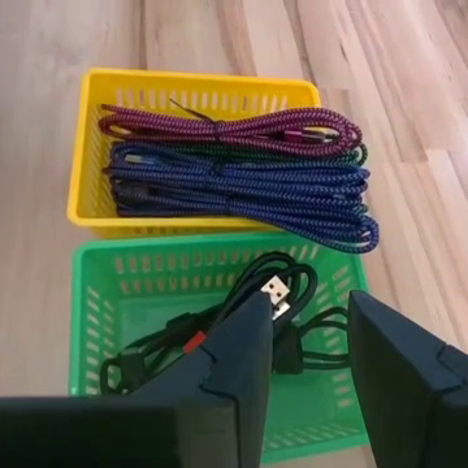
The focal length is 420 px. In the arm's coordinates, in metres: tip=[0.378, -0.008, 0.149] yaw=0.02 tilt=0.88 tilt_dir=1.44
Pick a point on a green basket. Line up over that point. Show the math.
Green basket: pixel (95, 330)
Spot straight below the gripper: (241, 397)
Offset right in the image: about -0.080 m
Offset up in the image: about 0.023 m
Image right, in the arm's axes = (cos(yaw), sin(yaw)) = (cos(0.02), sin(0.02)) = (1.000, 0.020)
Image up, in the arm's axes = (-sin(yaw), cos(yaw)) = (-0.020, 1.000)
Move = offset right * image right + offset up * image up = -0.080 * (1.000, 0.020) + 0.023 * (-0.020, 1.000) = (-0.080, 0.021) m
Target = tip + move = (0.378, -0.008) + (-0.080, 0.021) = (0.298, 0.013) m
Distance to move = sqrt((-0.080)^2 + 0.021^2) = 0.083 m
Lined up before the move (within 0.02 m)? 0.083 >= 0.02, so no
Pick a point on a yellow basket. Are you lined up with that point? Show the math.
Yellow basket: pixel (108, 96)
Spot straight below the gripper: (241, 397)
Offset right in the image: about -0.100 m
Offset up in the image: about 0.172 m
Image right, in the arm's axes = (cos(yaw), sin(yaw)) = (cos(0.02), sin(0.02)) = (1.000, 0.020)
Image up, in the arm's axes = (-sin(yaw), cos(yaw)) = (-0.020, 1.000)
Move = offset right * image right + offset up * image up = -0.100 * (1.000, 0.020) + 0.172 * (-0.020, 1.000) = (-0.103, 0.170) m
Target = tip + move = (0.378, -0.008) + (-0.103, 0.170) = (0.275, 0.162) m
Distance to move = sqrt((-0.103)^2 + 0.170^2) = 0.199 m
Lined up (within 0.02 m)? 0.199 >= 0.02, so no
